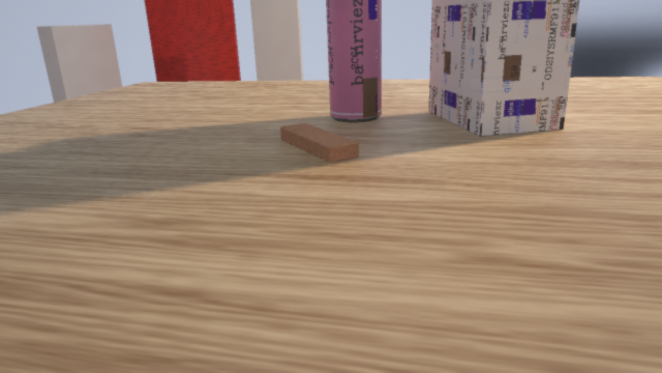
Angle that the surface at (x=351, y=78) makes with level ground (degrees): 90°
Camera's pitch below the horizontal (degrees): 19°
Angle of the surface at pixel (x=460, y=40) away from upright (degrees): 0°
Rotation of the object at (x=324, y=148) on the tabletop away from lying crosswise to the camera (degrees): 61°
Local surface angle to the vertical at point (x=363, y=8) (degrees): 0°
